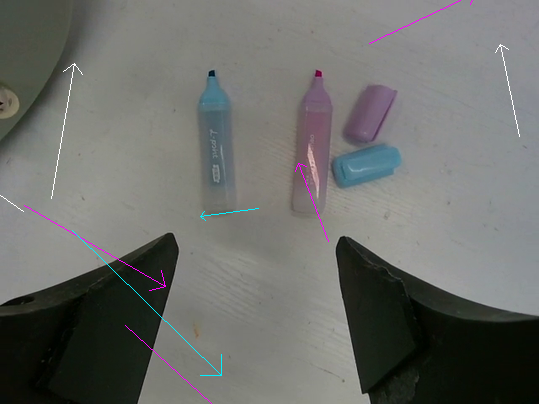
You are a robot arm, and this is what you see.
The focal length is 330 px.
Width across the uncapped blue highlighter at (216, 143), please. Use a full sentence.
From the image, the width of the uncapped blue highlighter at (216, 143) is estimated at 0.9 inches.
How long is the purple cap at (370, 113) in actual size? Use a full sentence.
Tip to tip, the purple cap at (370, 113) measures about 1.7 inches.
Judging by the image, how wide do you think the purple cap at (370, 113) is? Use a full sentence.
A grasp on the purple cap at (370, 113) requires a jaw opening of about 1.0 inches.
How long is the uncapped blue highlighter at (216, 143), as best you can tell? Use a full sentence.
Measured end to end, the uncapped blue highlighter at (216, 143) is approximately 4.2 inches.
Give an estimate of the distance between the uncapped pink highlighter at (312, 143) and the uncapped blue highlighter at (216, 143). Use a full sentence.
As the crow flies, the uncapped pink highlighter at (312, 143) to the uncapped blue highlighter at (216, 143) is 2.7 inches.
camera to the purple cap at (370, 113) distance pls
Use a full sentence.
The depth of the purple cap at (370, 113) is 9.0 inches.
